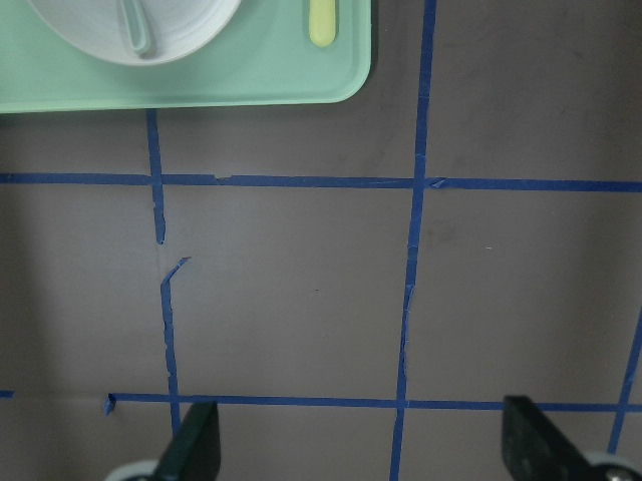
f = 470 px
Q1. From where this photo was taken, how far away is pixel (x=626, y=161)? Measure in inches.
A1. 16.8 in

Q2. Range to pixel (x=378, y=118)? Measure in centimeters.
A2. 41.7 cm

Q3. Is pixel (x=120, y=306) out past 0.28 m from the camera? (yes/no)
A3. yes

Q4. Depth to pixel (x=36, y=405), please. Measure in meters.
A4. 0.509 m

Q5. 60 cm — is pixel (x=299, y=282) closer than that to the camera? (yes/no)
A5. yes

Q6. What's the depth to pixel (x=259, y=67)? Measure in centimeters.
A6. 40.4 cm

